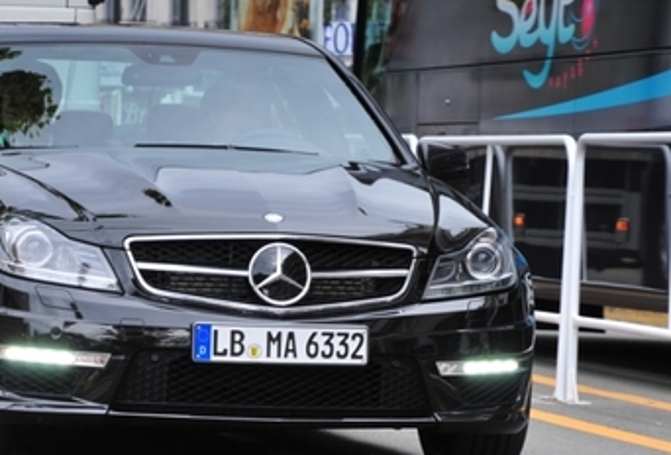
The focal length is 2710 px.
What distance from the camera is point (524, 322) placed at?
8.86m

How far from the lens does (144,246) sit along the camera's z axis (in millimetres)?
8416

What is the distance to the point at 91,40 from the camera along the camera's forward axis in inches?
395

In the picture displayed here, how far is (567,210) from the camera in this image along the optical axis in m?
13.2

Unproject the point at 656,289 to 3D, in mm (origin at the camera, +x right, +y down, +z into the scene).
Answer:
(1555, 300, 13201)

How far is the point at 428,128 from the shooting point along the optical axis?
17.1 metres

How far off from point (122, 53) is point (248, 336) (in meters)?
1.96

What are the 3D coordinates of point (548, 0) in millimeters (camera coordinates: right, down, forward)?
(1209, -1288, 15478)

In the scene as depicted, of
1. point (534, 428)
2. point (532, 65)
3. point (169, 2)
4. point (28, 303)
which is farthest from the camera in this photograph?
point (169, 2)

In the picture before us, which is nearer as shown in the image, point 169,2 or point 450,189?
point 450,189

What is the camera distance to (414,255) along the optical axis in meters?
8.61

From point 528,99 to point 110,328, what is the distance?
7.63 meters

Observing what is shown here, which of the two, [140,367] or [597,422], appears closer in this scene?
[140,367]

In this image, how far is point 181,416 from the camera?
8421mm

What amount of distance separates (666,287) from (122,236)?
201 inches

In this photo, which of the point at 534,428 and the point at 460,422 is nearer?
the point at 460,422

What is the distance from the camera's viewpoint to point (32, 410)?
331 inches

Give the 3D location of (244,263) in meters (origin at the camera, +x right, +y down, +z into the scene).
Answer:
(-0.28, 0.11, 8.41)

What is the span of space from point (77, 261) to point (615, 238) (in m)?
5.84

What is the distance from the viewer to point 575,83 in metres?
15.1

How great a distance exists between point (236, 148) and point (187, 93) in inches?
15.1

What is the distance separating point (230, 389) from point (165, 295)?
1.18 feet

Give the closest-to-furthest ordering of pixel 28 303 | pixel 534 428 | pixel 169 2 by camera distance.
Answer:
pixel 28 303 < pixel 534 428 < pixel 169 2
